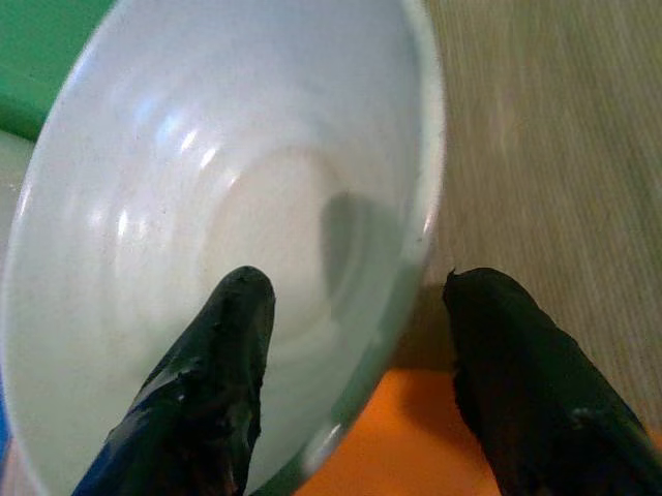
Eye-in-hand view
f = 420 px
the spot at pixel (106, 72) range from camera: 14.9 cm
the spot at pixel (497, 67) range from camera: 13.0 cm
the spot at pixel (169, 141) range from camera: 16.0 cm
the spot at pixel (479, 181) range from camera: 12.2 cm
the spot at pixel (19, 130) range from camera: 20.0 cm
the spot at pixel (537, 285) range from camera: 10.7 cm
